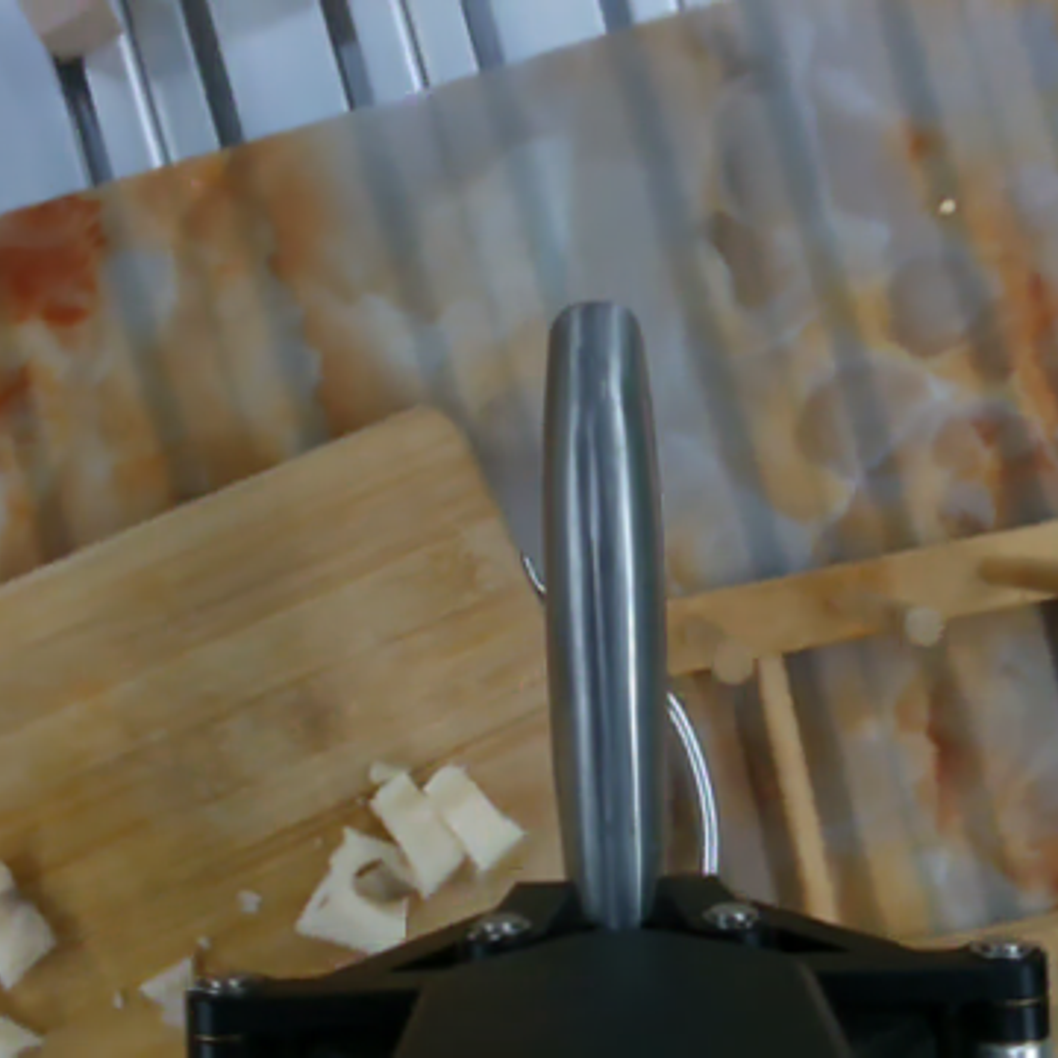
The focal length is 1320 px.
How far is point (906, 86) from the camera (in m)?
0.397
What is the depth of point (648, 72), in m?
0.396
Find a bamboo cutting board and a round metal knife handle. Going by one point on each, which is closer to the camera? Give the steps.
Bamboo cutting board: pixel (119, 730), depth ≈ 37.5 cm
Round metal knife handle: pixel (606, 650), depth ≈ 15.1 cm
Depths: 15.1 < 37.5
Closer: round metal knife handle
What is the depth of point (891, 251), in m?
0.397
